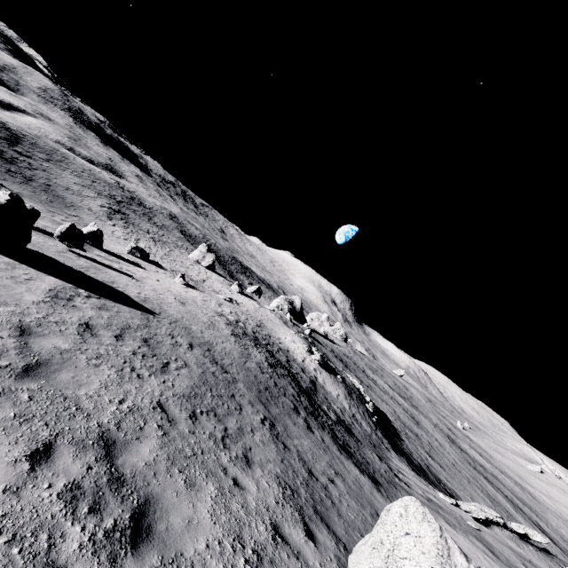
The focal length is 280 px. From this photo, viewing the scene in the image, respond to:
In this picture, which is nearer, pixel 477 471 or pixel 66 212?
pixel 66 212

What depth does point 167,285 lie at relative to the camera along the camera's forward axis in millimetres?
26875

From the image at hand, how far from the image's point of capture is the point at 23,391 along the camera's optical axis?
5.56 meters

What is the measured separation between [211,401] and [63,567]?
21.7 ft

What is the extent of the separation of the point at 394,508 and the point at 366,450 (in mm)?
13042

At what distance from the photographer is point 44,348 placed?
23.5 ft

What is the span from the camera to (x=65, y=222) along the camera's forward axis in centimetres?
3538

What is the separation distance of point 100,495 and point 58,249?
16.7m

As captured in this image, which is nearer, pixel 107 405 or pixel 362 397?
pixel 107 405

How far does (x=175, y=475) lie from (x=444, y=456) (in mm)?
60957

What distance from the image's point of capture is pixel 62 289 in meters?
11.0

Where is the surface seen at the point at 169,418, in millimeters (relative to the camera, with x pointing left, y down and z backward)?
(3045, 3590, -7582)

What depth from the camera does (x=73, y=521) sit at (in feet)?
13.2

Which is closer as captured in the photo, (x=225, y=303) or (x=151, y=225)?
(x=225, y=303)

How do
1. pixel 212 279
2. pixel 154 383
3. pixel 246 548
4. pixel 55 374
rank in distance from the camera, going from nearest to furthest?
pixel 246 548 < pixel 55 374 < pixel 154 383 < pixel 212 279

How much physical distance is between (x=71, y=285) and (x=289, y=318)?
49.6 metres

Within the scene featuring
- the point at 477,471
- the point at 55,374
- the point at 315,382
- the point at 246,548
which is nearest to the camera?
the point at 246,548

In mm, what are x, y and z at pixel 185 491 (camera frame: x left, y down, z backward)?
(1973, 4170, -5715)

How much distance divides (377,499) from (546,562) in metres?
13.0

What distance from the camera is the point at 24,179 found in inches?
1526

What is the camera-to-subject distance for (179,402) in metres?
8.59

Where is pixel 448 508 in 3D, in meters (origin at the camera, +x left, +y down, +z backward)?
(-9.28, 12.69, -16.02)

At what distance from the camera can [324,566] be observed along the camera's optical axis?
5.92 m
